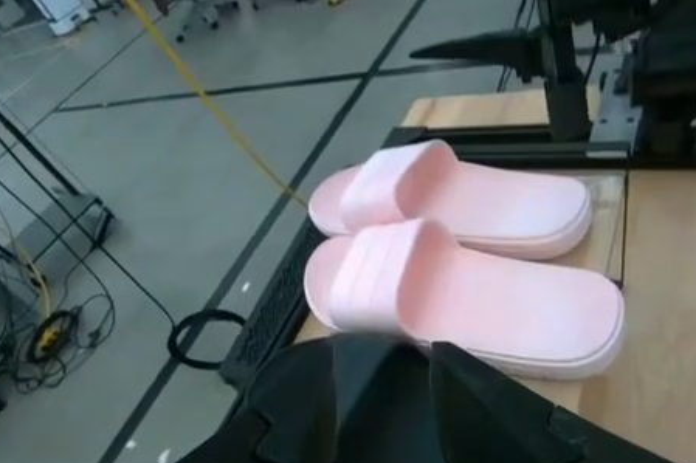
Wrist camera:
Operator: How far away from the fingertips is the strap at 400,171? Use a full sentence.
Robot: Measured at the fingertips, my distance to the strap at 400,171 is 33.9 cm.
Operator: Is the pink slide at 532,313 left or right of the robot hand? Use a full sentence.
Robot: The side of the gripper that the pink slide at 532,313 is on is the right.
Operator: Still short of the pink slide at 532,313 after the jaws advance 10 cm straight ahead? (Y/N)
Robot: Y
